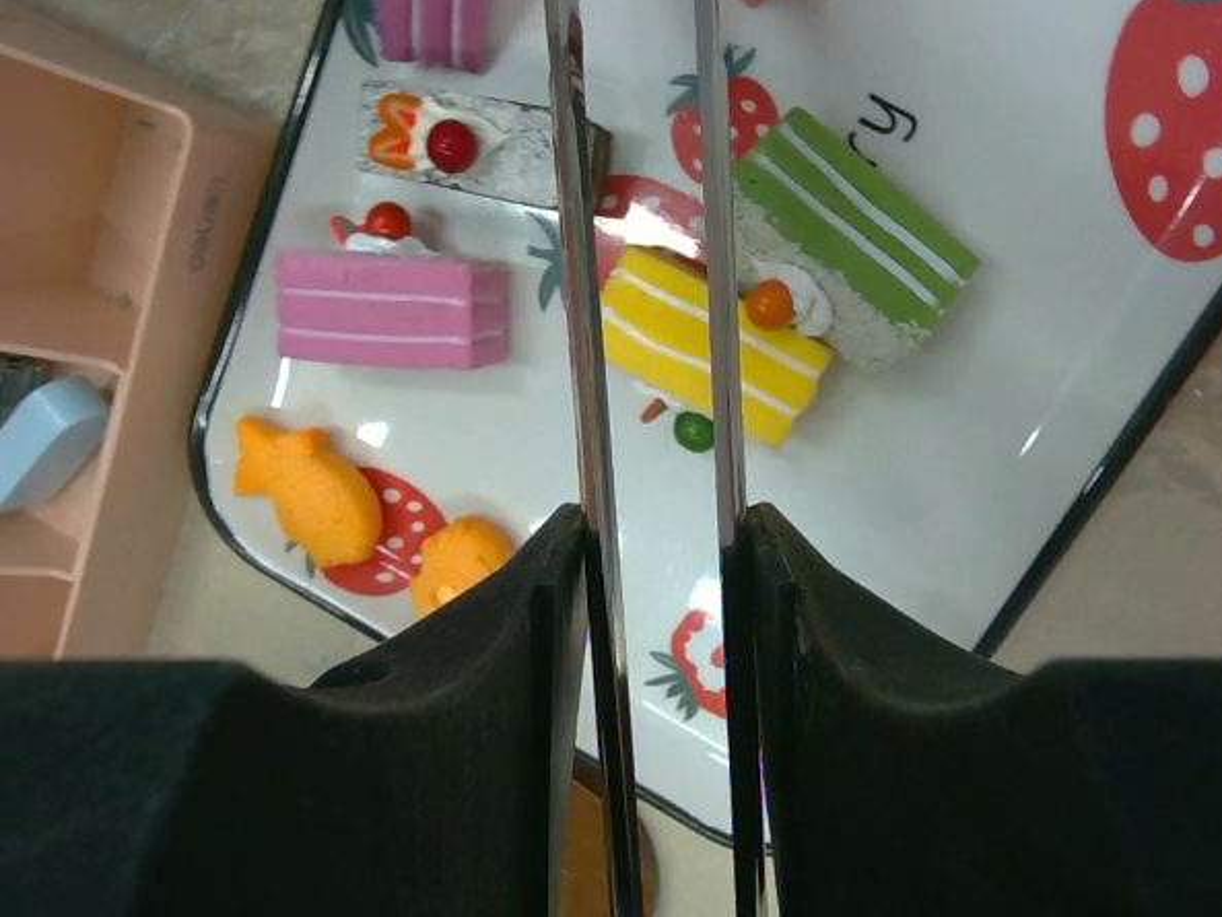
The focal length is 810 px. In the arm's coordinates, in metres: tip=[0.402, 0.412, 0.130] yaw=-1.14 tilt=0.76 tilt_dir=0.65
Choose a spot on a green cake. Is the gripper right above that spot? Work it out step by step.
Green cake: at (817, 211)
Where the gripper would land: (738, 429)
Offset right in the image ≈ 0.024 m
Offset up in the image ≈ 0.062 m
Image right, in the arm's axes = (cos(yaw), sin(yaw)) = (cos(-1.14), sin(-1.14)) = (0.418, -0.909)
Image up, in the arm's axes = (-sin(yaw), cos(yaw)) = (0.909, 0.418)
Move = offset right × image right + offset up × image up = 0.024 × (0.418, -0.909) + 0.062 × (0.909, 0.418) = (0.066, 0.004) m
Target = tip + move = (0.402, 0.412) + (0.066, 0.004) = (0.468, 0.416) m
Length of the move = √(0.066² + 0.004²) = 0.066 m
Lined up (within 0.02 m)? 0.066 ≥ 0.02, so no
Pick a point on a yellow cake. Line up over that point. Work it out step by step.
Yellow cake: at (656, 299)
Where the gripper would land: (738, 429)
Offset right in the image ≈ -0.019 m
Offset up in the image ≈ 0.040 m
Image right, in the arm's axes = (cos(yaw), sin(yaw)) = (cos(-1.14), sin(-1.14)) = (0.418, -0.909)
Image up, in the arm's axes = (-sin(yaw), cos(yaw)) = (0.909, 0.418)
Move = offset right × image right + offset up × image up = -0.019 × (0.418, -0.909) + 0.040 × (0.909, 0.418) = (0.028, 0.034) m
Target = tip + move = (0.402, 0.412) + (0.028, 0.034) = (0.430, 0.446) m
Length of the move = √(0.028² + 0.034²) = 0.044 m
Lined up to begin with (within 0.02 m)? 0.044 ≥ 0.02, so no
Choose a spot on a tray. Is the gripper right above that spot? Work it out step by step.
Tray: at (969, 56)
Where the gripper would land: (738, 429)
Offset right in the image ≈ 0.063 m
Offset up in the image ≈ 0.105 m
Image right, in the arm's axes = (cos(yaw), sin(yaw)) = (cos(-1.14), sin(-1.14)) = (0.418, -0.909)
Image up, in the arm's axes = (-sin(yaw), cos(yaw)) = (0.909, 0.418)
Move = offset right × image right + offset up × image up = 0.063 × (0.418, -0.909) + 0.105 × (0.909, 0.418) = (0.122, -0.013) m
Target = tip + move = (0.402, 0.412) + (0.122, -0.013) = (0.524, 0.399) m
Length of the move = √(0.122² + (-0.013)²) = 0.123 m
Lined up (within 0.02 m)? 0.123 ≥ 0.02, so no
